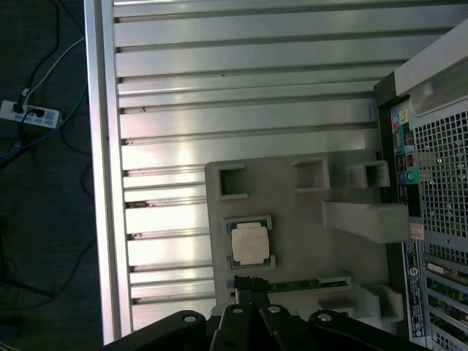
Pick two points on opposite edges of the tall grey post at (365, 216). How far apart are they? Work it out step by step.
True size ≈ 2.9 cm
Endpoints: (365, 238), (366, 204)
Size in pixels = √((366 − 365)² + (238 − 204)²) = 34 px
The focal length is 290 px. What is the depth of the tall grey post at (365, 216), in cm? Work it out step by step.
Depth = focal length × true size / size in pixels = 290 × 2.9 / 34 = 24.7 cm
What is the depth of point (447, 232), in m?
0.278
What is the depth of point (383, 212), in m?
0.221
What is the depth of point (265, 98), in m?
0.370
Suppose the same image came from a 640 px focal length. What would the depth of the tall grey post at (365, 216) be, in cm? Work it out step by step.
Depth = focal length × true size / size in pixels = 640 × 2.9 / 34 = 54.6 cm
